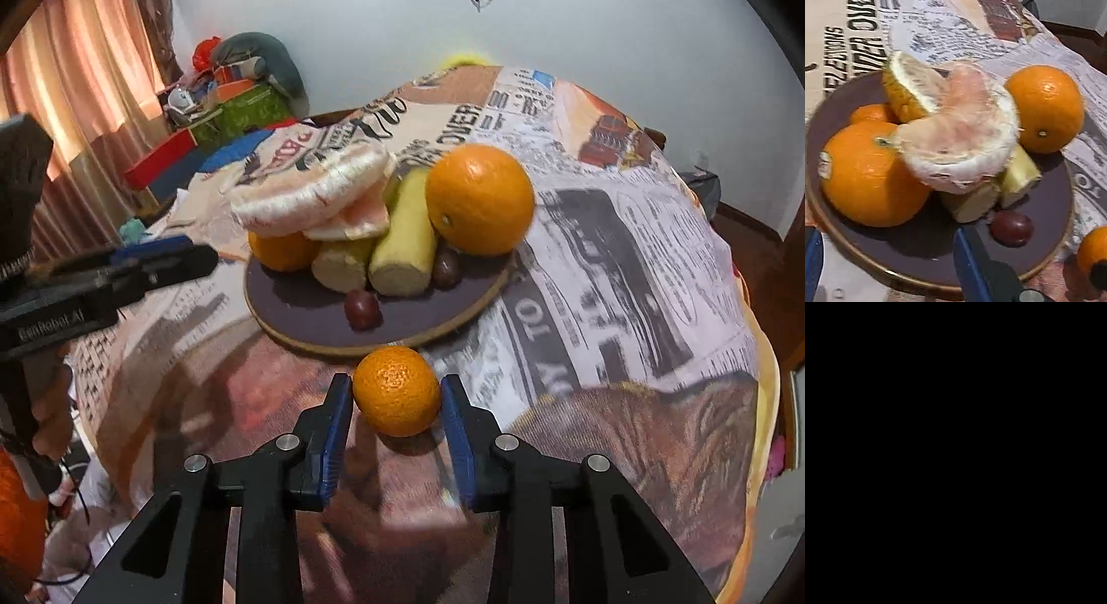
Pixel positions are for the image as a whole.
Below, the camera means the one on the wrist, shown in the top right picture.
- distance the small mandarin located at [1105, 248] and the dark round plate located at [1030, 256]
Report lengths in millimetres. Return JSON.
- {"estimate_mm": 48}
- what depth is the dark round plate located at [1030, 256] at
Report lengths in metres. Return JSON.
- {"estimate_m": 0.198}
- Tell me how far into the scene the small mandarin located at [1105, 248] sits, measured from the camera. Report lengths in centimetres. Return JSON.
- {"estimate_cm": 17.5}
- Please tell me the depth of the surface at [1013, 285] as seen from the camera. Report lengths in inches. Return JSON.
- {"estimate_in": 3.4}
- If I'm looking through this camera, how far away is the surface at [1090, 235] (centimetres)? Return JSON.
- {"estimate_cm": 18.7}
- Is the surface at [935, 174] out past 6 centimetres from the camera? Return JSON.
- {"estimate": true}
